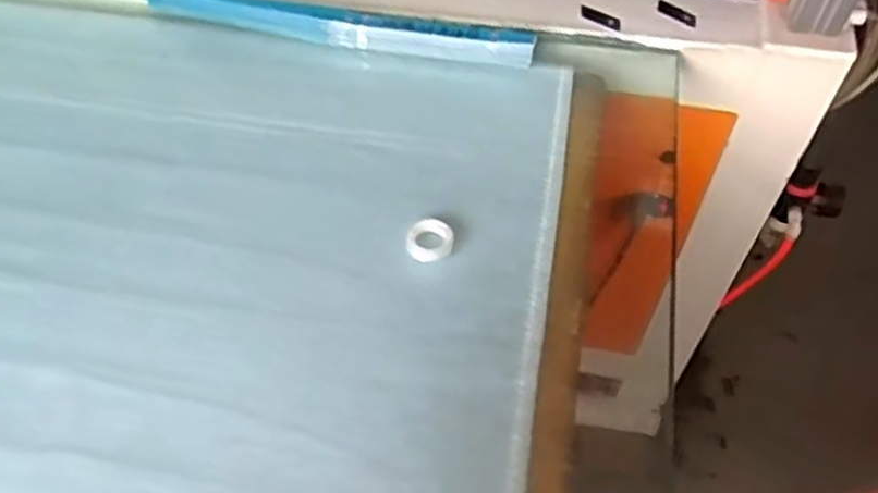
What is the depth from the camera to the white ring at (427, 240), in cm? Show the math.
Edges: (405, 241), (454, 241)
Physical size across the view ≈ 4.0 cm
Size in the image = 454 - 405 = 49 px
Focal length ≈ 820 px
Distance from the camera = focal length · physical size / size in the image = 820 · 4.0 / 49 = 66.9 cm
